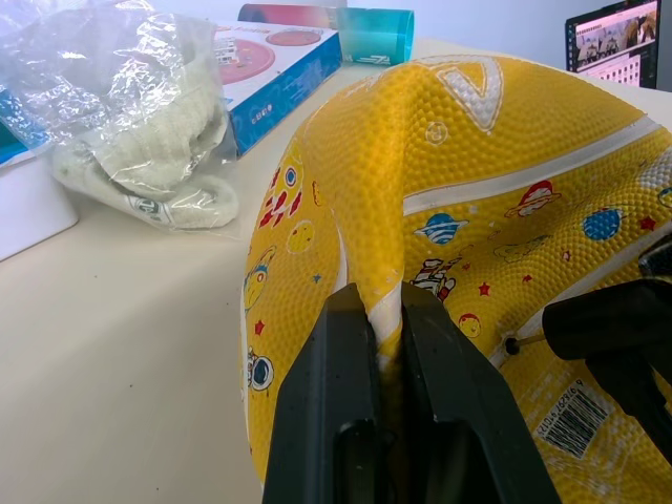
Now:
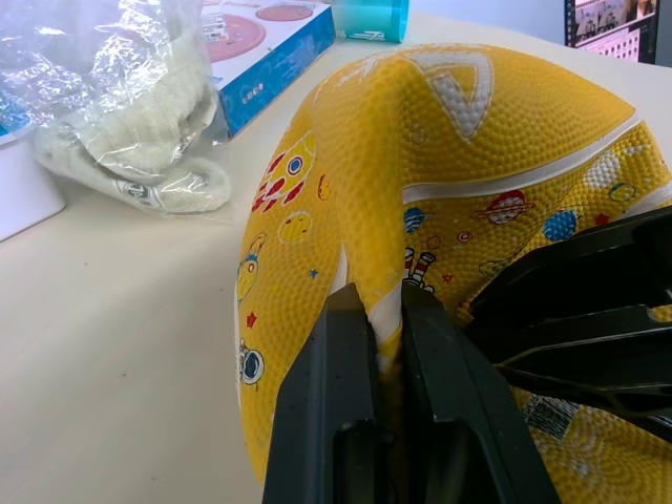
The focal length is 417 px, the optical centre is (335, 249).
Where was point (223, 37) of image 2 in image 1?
[234, 60]
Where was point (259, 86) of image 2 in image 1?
[268, 107]
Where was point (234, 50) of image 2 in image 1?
[244, 73]
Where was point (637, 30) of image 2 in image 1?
[638, 56]
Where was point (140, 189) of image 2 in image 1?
[151, 205]
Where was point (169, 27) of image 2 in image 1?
[183, 52]
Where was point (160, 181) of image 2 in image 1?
[170, 197]
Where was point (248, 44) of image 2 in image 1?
[258, 67]
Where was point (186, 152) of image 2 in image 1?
[196, 170]
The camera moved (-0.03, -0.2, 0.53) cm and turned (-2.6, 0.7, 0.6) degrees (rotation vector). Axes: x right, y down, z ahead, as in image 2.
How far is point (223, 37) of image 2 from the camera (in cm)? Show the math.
Match in image 1: (234, 60)
Lens distortion: small
Without the rotation = (234, 60) rotated by (2.6, -0.7, -0.6) degrees = (224, 37)
Parallax in x = 224 - 223 = 1 px, too small to triangulate
Depth by eye ≈ 38.8 cm
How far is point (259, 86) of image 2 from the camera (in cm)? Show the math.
Match in image 1: (268, 107)
Lens distortion: small
Without the rotation = (268, 107) rotated by (2.6, -0.7, -0.6) degrees = (260, 86)
Parallax in x = 260 - 259 = 1 px, too small to triangulate
Depth by eye ≈ 36.2 cm
